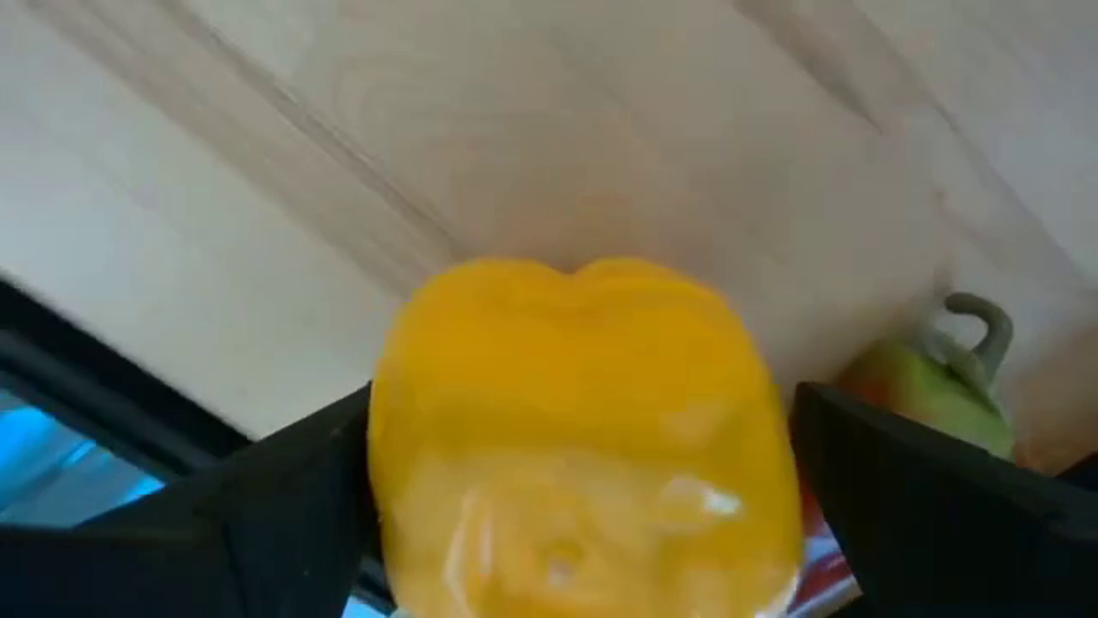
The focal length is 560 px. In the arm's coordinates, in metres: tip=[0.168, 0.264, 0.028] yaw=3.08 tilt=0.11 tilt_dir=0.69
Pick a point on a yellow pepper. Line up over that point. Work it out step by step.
Yellow pepper: pixel (585, 478)
Going straight down, the gripper lands at: (598, 404)
Offset right in the image ~ -0.003 m
Offset up in the image ~ 0.009 m, after correcting for the viewing angle (in raw pixels, the point is below the landing spot)
Image right, in the arm's axes = (cos(yaw), sin(yaw)) = (cos(3.08), sin(3.08)) = (-0.998, 0.062)
Image up, in the arm's axes = (-sin(yaw), cos(yaw)) = (-0.062, -0.998)
Move = offset right * image right + offset up * image up = -0.003 * (-0.998, 0.062) + 0.009 * (-0.062, -0.998) = (0.002, -0.009) m
Target = tip + move = (0.168, 0.264) + (0.002, -0.009) = (0.170, 0.255) m
Length of the move = sqrt(0.002**2 + (-0.009)**2) = 0.009 m
Lined up already (within 0.02 m)? 0.009 < 0.02, so yes
